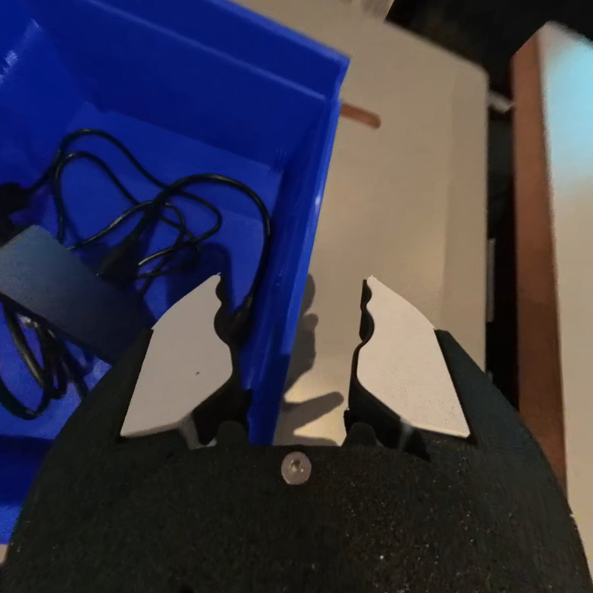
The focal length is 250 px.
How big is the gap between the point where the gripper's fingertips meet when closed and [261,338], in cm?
4.1

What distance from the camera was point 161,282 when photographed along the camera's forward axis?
0.20m

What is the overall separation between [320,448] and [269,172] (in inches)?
9.55

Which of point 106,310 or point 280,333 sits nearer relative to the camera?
point 280,333

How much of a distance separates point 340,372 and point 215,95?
0.791ft

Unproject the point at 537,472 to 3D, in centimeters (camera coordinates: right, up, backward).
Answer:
(5.0, -3.6, -5.1)

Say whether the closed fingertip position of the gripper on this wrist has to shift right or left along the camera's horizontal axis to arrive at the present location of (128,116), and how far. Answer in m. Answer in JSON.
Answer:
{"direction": "left", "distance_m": 0.147}

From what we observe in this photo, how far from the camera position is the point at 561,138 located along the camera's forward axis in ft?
0.85

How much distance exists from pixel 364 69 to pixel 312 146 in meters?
0.23

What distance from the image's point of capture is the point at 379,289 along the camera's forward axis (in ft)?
0.37

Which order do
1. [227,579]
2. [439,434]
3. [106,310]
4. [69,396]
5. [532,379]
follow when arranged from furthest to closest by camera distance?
[532,379] → [69,396] → [106,310] → [439,434] → [227,579]

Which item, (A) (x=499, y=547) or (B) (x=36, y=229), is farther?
(B) (x=36, y=229)

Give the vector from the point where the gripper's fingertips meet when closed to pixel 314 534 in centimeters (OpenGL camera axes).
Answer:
(0.3, -4.9, 10.2)

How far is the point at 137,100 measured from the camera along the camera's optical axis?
8.02 inches

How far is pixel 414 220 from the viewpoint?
270 mm

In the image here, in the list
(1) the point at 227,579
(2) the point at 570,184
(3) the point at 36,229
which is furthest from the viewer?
(2) the point at 570,184

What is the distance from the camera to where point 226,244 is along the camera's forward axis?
21.6 centimetres

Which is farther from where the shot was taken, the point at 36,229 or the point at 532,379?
the point at 532,379

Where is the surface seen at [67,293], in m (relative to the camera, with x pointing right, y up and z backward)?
(-0.113, 0.002, -0.122)

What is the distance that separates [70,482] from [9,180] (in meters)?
0.22

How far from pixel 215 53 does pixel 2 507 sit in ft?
0.90

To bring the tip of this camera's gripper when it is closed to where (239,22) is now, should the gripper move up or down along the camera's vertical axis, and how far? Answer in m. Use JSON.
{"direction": "up", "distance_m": 0.152}

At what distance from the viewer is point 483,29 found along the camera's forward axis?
60.0 cm

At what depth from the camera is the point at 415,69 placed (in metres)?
0.32

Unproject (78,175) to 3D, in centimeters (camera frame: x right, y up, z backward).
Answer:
(-17.4, 9.7, -19.8)

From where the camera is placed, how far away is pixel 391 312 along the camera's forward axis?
0.10 meters

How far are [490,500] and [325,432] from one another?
0.572 feet
